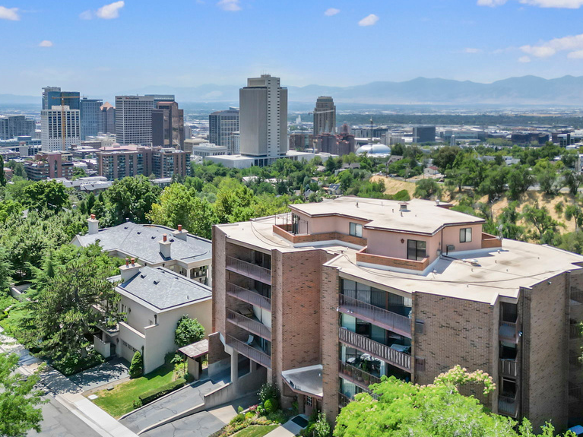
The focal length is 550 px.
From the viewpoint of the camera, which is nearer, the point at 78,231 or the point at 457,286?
the point at 457,286

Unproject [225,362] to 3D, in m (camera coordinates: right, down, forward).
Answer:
(-4.80, 10.42, 39.95)

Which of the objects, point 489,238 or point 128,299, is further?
point 128,299

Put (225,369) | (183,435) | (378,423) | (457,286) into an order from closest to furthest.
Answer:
(378,423) → (457,286) → (183,435) → (225,369)

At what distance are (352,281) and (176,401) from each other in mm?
15256

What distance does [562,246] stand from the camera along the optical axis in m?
67.9

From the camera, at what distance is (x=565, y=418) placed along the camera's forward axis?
98.9ft

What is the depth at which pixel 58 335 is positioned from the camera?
133 feet

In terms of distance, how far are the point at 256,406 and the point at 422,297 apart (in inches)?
592

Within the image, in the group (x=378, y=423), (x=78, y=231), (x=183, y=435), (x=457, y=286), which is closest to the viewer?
(x=378, y=423)

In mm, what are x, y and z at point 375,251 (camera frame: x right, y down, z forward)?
(4945, 1924, 32436)

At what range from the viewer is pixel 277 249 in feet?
109

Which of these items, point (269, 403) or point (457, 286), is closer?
point (457, 286)

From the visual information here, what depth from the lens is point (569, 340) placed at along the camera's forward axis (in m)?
30.4

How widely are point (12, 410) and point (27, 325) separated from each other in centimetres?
2165

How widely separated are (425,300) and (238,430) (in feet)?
48.4

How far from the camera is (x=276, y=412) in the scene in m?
34.1

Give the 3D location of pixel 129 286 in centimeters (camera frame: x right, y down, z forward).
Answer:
(-1323, 553, 4476)

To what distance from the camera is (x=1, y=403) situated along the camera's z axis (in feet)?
74.3

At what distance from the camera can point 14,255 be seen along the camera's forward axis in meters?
57.8

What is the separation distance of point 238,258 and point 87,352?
53.5 feet

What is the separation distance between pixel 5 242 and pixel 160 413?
34.0m

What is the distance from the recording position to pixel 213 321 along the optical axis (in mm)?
40208
